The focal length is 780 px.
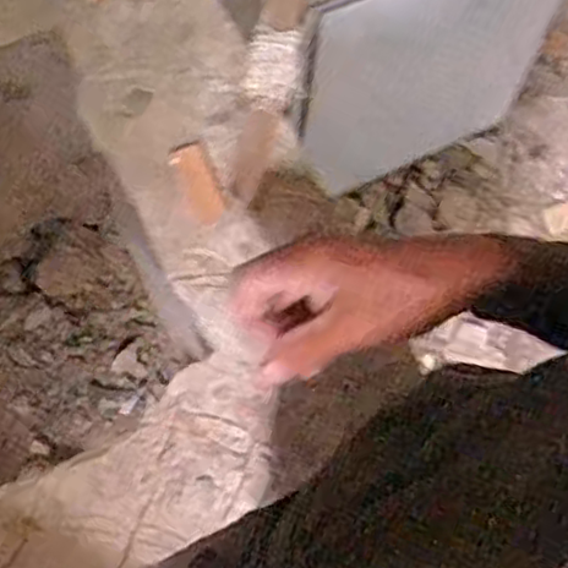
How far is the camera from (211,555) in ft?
1.891

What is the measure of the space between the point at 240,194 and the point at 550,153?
135.8 cm

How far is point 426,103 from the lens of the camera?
1807 mm

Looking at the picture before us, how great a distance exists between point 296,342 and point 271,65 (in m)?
0.260

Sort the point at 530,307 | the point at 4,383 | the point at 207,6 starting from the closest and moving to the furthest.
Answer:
the point at 530,307 → the point at 207,6 → the point at 4,383

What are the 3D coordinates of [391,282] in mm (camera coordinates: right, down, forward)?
(57, -1, 445)

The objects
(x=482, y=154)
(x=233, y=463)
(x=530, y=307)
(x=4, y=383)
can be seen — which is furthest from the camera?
(x=482, y=154)

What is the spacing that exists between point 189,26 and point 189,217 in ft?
0.537

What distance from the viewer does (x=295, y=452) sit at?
0.575m

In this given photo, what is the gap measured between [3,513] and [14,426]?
0.985 metres

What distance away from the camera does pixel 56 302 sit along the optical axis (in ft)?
5.099

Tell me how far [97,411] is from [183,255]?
99.5 centimetres

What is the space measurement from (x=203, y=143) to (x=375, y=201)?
3.547 ft

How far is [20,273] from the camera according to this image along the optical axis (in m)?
1.543

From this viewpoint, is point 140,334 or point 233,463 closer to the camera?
point 233,463

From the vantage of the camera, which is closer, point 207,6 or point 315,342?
point 315,342

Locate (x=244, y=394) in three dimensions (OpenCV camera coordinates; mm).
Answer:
(-30, 80, 573)

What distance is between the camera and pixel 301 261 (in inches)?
17.89

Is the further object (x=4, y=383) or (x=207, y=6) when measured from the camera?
(x=4, y=383)

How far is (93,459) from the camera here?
54.9 centimetres

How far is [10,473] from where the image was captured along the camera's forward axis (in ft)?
4.692

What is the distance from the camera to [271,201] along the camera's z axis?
598 millimetres

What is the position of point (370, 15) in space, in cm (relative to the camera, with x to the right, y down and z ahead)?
(16.6, -52.8, 155.3)
